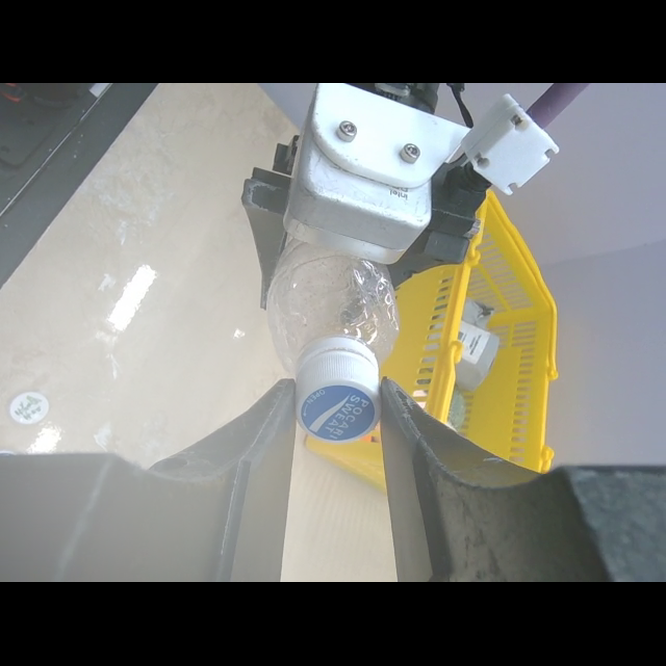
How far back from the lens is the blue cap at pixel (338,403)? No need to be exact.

14 cm.

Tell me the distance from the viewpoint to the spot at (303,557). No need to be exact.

57 cm.

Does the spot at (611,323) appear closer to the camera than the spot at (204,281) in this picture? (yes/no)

No.

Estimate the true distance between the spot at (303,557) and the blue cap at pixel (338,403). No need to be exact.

52 cm.

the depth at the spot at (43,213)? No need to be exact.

40 cm.

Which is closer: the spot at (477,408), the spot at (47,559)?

The spot at (47,559).

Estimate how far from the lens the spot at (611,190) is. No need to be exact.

67 cm.

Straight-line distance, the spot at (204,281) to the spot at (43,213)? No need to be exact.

18 cm.

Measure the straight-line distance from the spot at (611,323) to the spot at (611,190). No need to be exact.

22 cm.

